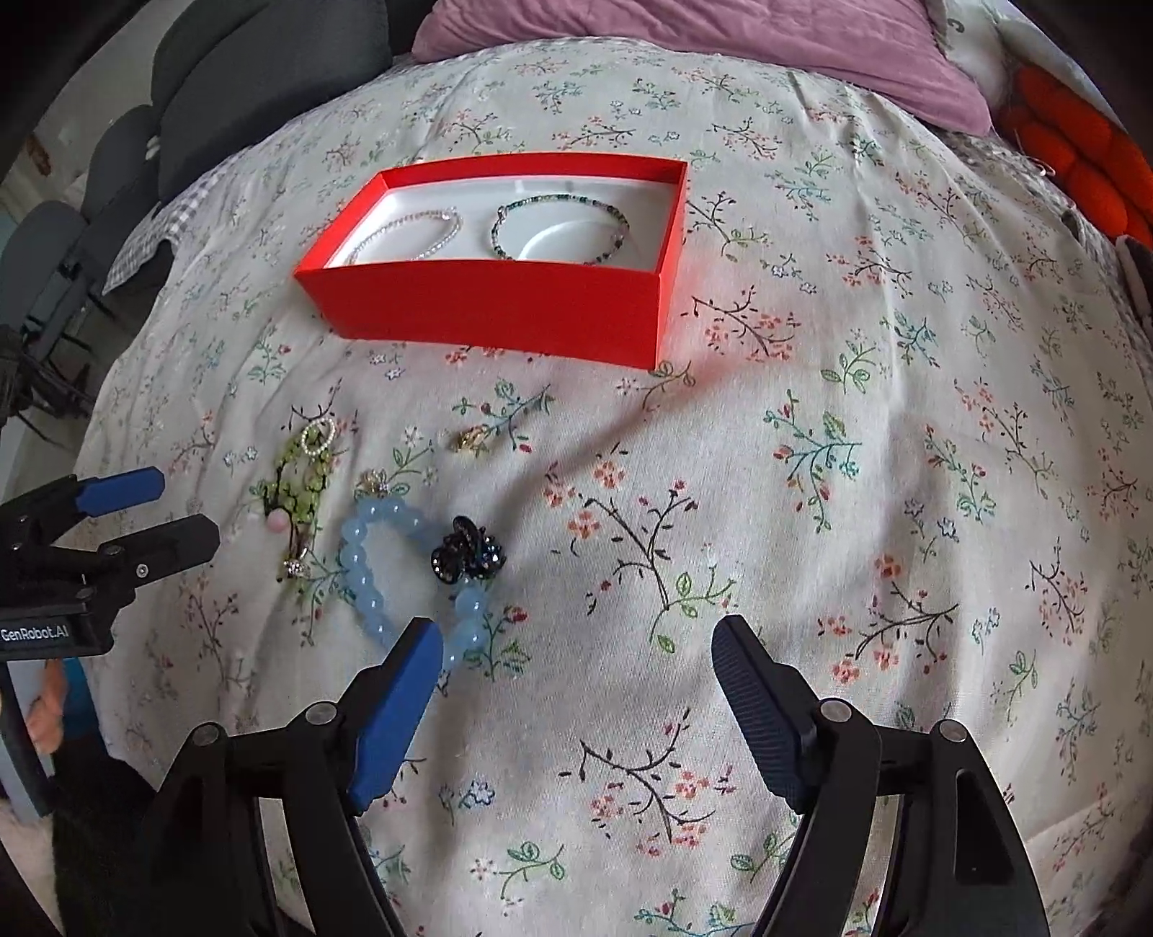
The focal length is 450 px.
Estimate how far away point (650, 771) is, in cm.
12.7
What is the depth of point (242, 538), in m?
0.179
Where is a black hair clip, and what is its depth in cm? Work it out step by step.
Pixel: (474, 554)
Opposite edges: (443, 541), (495, 575)
Span in the image = √((495 - 443)² + (575 - 541)²) = 62 px
Actual span ≈ 2.3 cm
Depth = focal length · actual span / span in the image = 450 · 2.3 / 62 = 16.7 cm
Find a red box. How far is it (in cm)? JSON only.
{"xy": [574, 311], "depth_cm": 16.0}
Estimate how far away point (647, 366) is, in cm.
18.3
